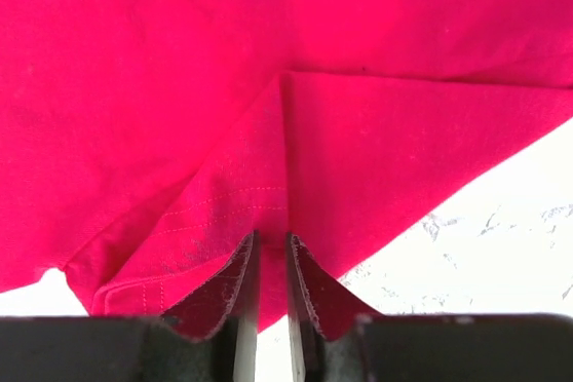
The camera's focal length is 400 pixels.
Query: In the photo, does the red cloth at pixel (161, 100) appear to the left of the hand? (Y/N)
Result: Y
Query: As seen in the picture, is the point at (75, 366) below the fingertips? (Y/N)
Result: Y.
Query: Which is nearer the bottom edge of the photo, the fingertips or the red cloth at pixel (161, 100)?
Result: The fingertips are closer to the bottom edge than the red cloth at pixel (161, 100).
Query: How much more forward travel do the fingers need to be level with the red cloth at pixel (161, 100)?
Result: Estimated 3.9 centimeters.
